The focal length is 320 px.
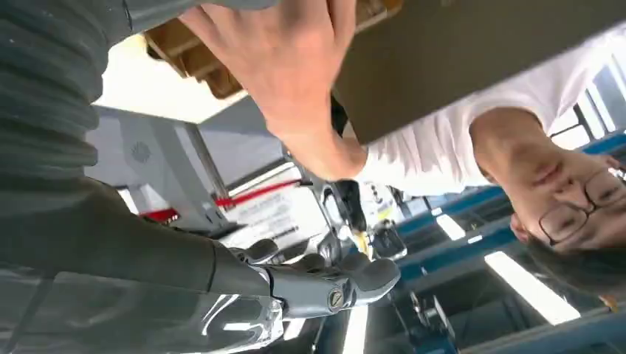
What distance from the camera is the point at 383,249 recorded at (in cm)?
226.2

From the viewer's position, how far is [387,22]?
37.6 centimetres

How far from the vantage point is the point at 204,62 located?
26.4 cm
